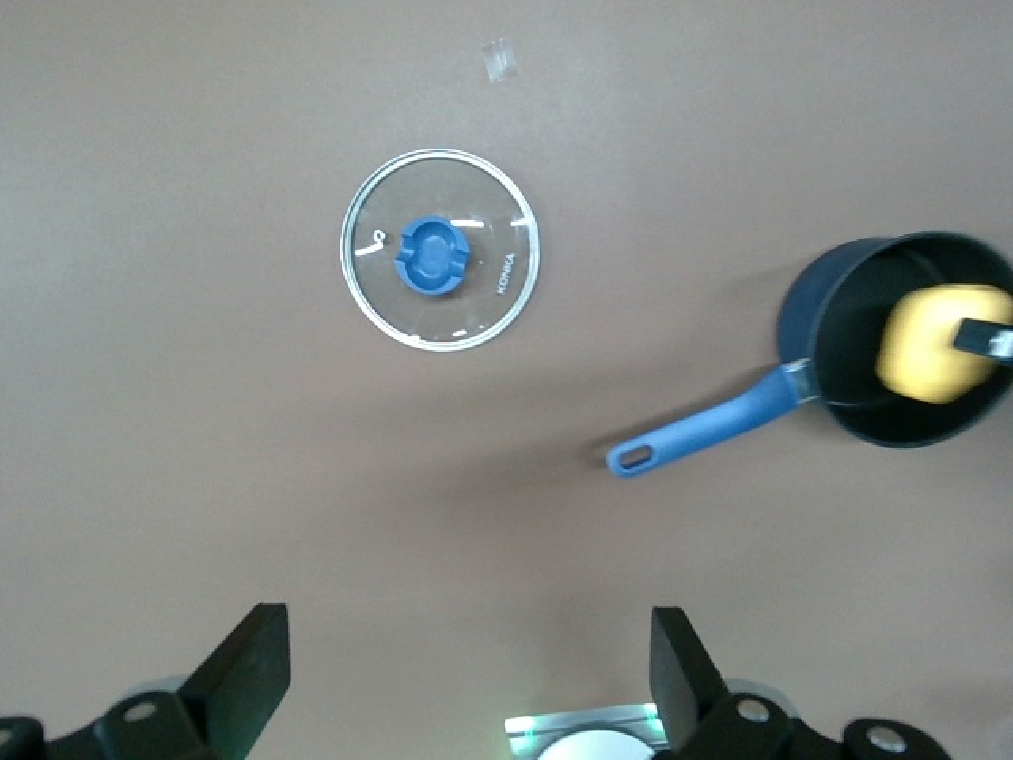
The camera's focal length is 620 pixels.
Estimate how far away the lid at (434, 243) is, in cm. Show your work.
Actual size ≈ 17.0 cm
Endpoints: (369, 178), (511, 320)
Size in the image = sqrt((511 - 369)^2 + (320 - 178)^2) = 201 px
Depth = focal length * actual size / size in the image = 620 * 17.0 / 201 = 52.4 cm
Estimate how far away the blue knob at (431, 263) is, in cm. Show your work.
Actual size ≈ 6.2 cm
Endpoints: (424, 294), (442, 217)
Size in the image = sqrt((442 - 424)^2 + (294 - 217)^2) = 79 px
Depth = focal length * actual size / size in the image = 620 * 6.2 / 79 = 48.7 cm
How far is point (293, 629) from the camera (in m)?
0.625
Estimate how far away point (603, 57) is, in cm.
49.5
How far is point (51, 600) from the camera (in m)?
0.618
